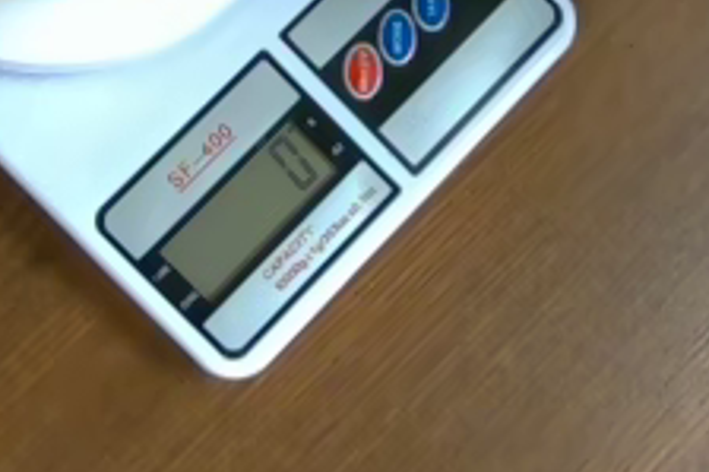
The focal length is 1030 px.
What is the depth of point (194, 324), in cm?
28.0
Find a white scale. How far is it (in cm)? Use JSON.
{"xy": [232, 99], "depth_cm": 28.7}
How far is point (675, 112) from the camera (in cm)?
31.9
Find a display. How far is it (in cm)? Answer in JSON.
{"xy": [267, 194], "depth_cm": 28.7}
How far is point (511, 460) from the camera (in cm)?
29.7
